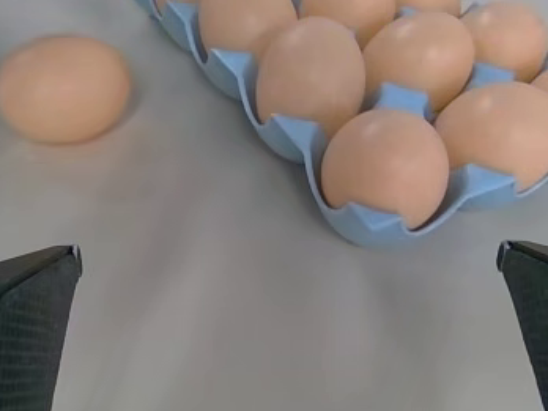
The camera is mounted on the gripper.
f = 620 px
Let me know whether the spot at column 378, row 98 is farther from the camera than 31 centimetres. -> no
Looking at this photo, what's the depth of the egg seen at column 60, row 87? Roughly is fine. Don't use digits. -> twenty-three centimetres
